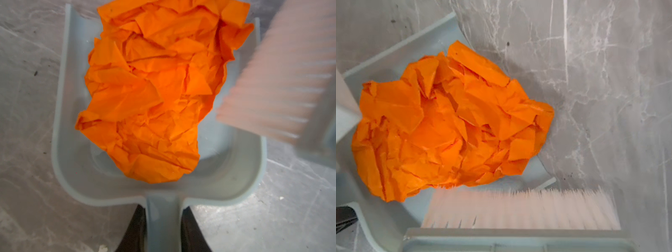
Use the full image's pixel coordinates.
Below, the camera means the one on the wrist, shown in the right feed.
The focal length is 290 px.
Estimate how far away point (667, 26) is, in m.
0.21
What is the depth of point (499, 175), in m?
0.19
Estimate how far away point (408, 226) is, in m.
0.19
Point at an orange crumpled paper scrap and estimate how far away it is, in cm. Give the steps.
Position in the image: (448, 125)
Edges: (352, 148), (527, 95)
Apparent span = √((527 - 352)² + (148 - 95)²) = 183 px
Real span ≈ 11.3 cm
Distance = focal length · real span / apparent span = 290 · 11.3 / 183 = 17.9 cm
